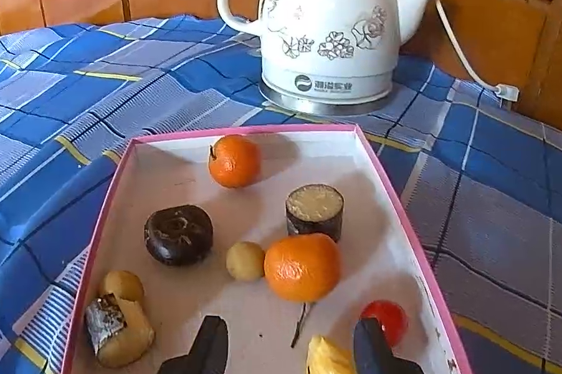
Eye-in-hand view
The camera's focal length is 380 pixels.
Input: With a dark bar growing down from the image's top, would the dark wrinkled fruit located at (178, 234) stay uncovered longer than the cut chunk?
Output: No
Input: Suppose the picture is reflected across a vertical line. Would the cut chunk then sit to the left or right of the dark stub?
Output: Right
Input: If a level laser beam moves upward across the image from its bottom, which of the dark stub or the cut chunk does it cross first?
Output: The cut chunk
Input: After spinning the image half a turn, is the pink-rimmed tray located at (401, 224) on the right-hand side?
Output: No
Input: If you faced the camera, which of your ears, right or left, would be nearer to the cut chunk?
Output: Right
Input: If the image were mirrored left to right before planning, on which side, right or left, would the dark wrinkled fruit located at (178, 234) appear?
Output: Right
